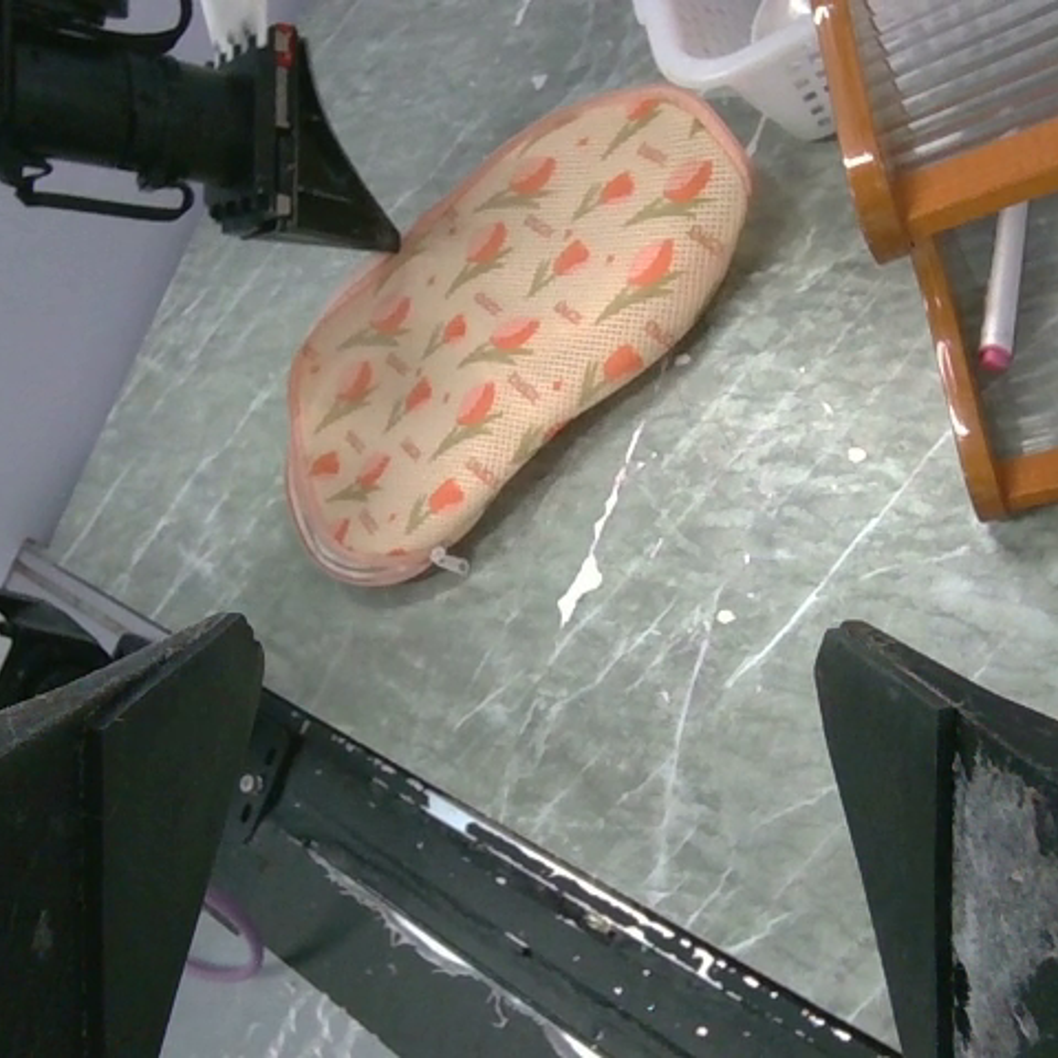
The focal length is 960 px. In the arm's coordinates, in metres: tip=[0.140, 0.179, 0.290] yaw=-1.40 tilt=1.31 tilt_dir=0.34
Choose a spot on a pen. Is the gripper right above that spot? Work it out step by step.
Pen: at (999, 342)
Where the gripper would land: (935, 809)
Offset right in the picture ≈ 0.056 m
Offset up in the picture ≈ 0.177 m
Picture right, in the arm's axes = (cos(yaw), sin(yaw)) = (cos(-1.40), sin(-1.40)) = (0.170, -0.985)
Picture up, in the arm's axes = (-sin(yaw), cos(yaw)) = (0.985, 0.170)
Move = offset right × picture right + offset up × picture up = 0.056 × (0.170, -0.985) + 0.177 × (0.985, 0.170) = (0.184, -0.025) m
Goal = tip + move = (0.140, 0.179) + (0.184, -0.025) = (0.324, 0.154) m
Distance to move = √(0.184² + (-0.025)²) = 0.186 m
Lined up (within 0.02 m)? 0.186 ≥ 0.02, so no
